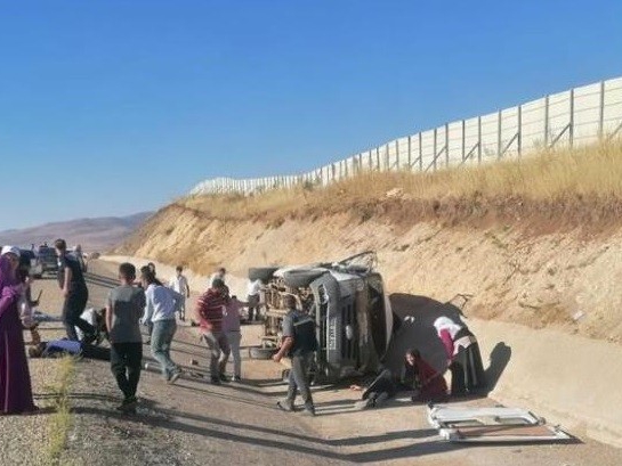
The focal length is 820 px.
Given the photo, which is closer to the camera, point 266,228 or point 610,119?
point 610,119

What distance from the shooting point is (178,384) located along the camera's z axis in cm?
1359

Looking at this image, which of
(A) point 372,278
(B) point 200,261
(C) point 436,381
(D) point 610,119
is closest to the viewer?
(C) point 436,381

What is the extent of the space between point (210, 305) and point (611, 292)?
22.6ft

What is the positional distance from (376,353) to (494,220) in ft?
16.0

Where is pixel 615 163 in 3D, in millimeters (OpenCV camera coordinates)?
(6081, -1389, 16217)

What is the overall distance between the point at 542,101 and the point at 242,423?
17242 millimetres

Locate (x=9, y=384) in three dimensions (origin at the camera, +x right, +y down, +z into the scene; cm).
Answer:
(-341, 172, 929)

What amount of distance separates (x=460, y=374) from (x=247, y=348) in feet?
23.9

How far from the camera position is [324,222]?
30.7m

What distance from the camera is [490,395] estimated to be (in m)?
13.2

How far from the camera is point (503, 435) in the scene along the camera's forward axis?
415 inches

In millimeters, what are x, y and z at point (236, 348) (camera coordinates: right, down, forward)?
(-1425, 2216, 15723)

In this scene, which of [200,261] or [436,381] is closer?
[436,381]

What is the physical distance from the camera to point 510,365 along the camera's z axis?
13.4m

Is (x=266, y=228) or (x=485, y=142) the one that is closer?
(x=485, y=142)

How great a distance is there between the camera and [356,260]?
2000 cm

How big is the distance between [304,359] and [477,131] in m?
18.1

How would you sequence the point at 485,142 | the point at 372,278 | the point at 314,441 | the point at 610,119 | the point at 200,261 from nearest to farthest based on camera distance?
the point at 314,441 < the point at 372,278 < the point at 610,119 < the point at 485,142 < the point at 200,261

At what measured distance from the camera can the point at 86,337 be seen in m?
14.9

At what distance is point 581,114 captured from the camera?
2321 cm

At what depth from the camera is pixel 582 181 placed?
16646mm

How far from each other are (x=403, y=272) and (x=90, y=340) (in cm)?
841
